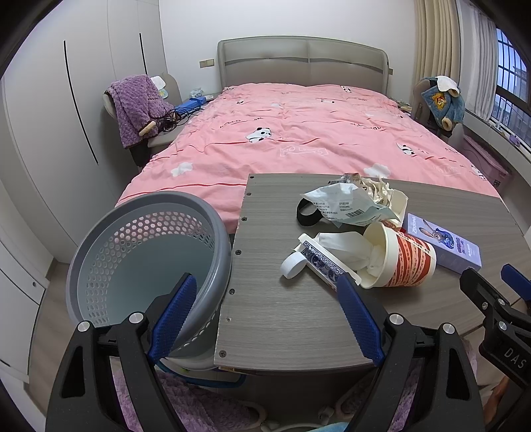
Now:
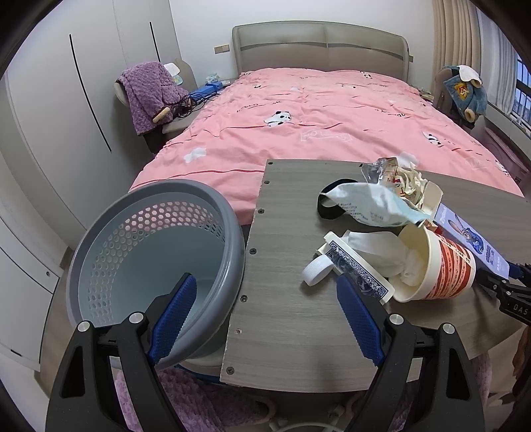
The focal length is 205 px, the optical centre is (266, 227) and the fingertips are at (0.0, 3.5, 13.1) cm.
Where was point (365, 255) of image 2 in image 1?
[335, 251]
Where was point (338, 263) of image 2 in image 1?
[312, 260]
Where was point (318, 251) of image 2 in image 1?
[294, 250]
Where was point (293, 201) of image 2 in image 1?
[272, 210]
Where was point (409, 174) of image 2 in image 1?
[377, 185]
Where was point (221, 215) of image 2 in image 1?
[210, 221]
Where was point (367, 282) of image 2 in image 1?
[337, 274]
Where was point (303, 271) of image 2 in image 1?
[281, 266]
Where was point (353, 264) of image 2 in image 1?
[324, 259]
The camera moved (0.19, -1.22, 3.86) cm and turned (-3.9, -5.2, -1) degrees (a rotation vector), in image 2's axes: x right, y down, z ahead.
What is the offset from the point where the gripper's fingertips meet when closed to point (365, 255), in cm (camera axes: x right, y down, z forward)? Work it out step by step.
Same point in image 1: (335, 251)
Lens distortion: small
Corrected for the turn = (335, 251) rotated by (3.9, 5.2, 1) degrees = (356, 239)
Shift in y = 239 - 255 = -16 px
Pixels from centre = 239 - 227 = 12 px
Depth = (focal length · move down - pixels from centre · move ahead) / shift = (205 · (-1.22) - 12 · 3.86) / (-16) = (-250.1 - 46.32) / (-16) = -296.42 / (-16) = 18.5 cm
Right of the camera ≈ 9.8 cm
Down from the camera ≈ 2.8 cm
From the fingertips = (right, down, depth) - fingertips = (9.8, 2.8, 18.5) - (0.0, 3.5, 13.1) = (9.8, -0.7, 5.4) cm
Between the fingers? no
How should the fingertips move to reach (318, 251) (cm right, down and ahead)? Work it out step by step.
Same point in image 1: (294, 250)
Lens distortion: small
Corrected for the turn = (294, 250) rotated by (3.9, 5.2, 1) degrees = (313, 237)
Shift in y = 237 - 251 = -14 px
Pixels from centre = 237 - 227 = 10 px
Depth = (focal length · move down - pixels from centre · move ahead) / shift = (205 · (-1.22) - 10 · 3.86) / (-14) = (-250.1 - 38.6) / (-14) = -288.7 / (-14) = 20.6 cm
Right of the camera = (x - centre x) · depth / focal length = (318 - 266) · 20.6 / 205 = 5.2 cm
Down from the camera = (y - centre y) · depth / focal length = (251 - 227) · 20.6 / 205 = 2.4 cm
From the fingertips = (right, down, depth) - fingertips = (5.2, 2.4, 20.6) - (0.0, 3.5, 13.1) = (5.2, -1.1, 7.5) cm
Between the fingers? no
